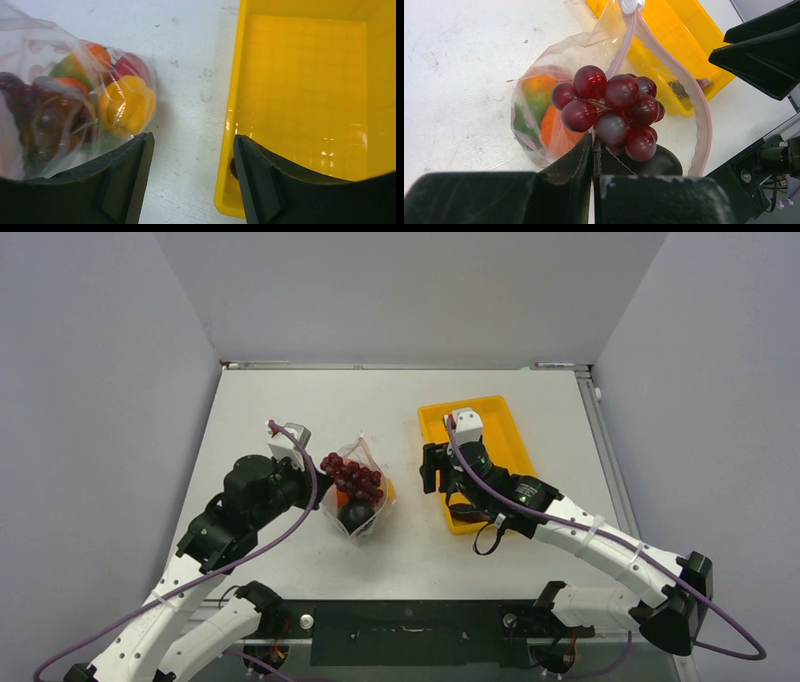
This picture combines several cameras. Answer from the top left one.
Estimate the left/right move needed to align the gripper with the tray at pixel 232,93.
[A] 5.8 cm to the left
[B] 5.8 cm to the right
B
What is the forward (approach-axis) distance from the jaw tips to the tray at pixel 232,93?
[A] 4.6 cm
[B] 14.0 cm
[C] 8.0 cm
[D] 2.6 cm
B
